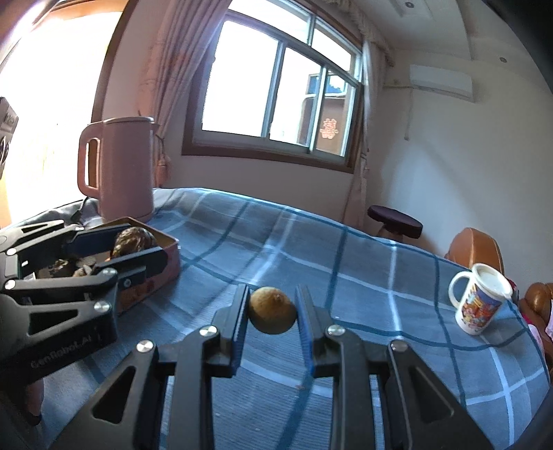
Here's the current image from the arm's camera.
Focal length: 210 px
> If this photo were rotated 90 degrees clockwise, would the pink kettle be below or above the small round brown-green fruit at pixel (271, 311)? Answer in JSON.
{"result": "above"}
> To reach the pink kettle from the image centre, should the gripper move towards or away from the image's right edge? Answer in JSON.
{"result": "away from"}
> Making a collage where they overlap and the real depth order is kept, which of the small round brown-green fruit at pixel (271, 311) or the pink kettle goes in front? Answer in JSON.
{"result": "the small round brown-green fruit"}
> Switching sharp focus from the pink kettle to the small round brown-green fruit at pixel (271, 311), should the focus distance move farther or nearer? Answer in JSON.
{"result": "nearer"}
